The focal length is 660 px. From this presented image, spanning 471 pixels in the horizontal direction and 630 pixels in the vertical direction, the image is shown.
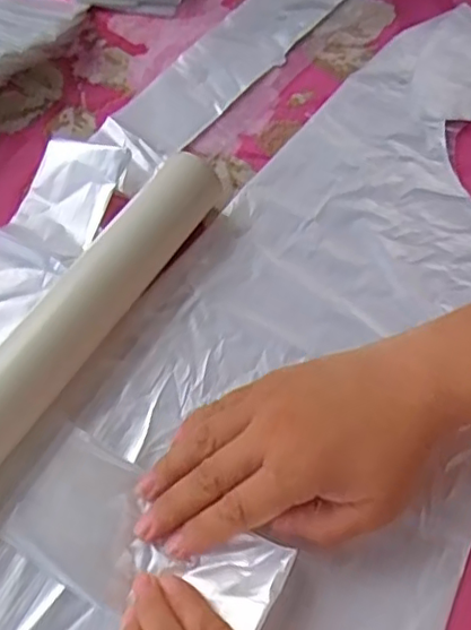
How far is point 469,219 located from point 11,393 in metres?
0.29

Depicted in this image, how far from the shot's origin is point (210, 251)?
0.39 metres

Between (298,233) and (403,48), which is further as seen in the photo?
(403,48)

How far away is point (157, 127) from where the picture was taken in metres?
0.43

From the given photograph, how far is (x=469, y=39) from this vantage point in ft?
1.58

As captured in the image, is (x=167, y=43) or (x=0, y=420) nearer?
(x=0, y=420)

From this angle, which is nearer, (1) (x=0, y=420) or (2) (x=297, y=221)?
(1) (x=0, y=420)

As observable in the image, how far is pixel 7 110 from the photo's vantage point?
43.7 cm

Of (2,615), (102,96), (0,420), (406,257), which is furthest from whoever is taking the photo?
(102,96)

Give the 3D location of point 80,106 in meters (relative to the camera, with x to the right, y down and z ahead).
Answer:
(-0.107, -0.143, 0.442)

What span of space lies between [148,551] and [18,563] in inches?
2.39

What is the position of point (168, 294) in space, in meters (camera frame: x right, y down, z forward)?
(-0.039, -0.012, 0.380)

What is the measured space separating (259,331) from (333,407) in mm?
88

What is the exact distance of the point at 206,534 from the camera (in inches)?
11.87

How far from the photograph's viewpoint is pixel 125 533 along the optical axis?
0.32m

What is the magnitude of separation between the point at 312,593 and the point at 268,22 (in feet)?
1.27

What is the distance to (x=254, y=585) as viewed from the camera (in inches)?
11.56

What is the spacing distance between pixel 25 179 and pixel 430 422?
0.918 ft

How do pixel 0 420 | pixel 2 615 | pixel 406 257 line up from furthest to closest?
pixel 406 257 → pixel 0 420 → pixel 2 615

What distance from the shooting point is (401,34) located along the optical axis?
0.49 m

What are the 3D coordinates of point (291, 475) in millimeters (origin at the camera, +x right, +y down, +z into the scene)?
(25, 70, 293)

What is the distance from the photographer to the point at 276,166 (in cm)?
42.9

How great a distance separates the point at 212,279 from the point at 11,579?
18.7cm
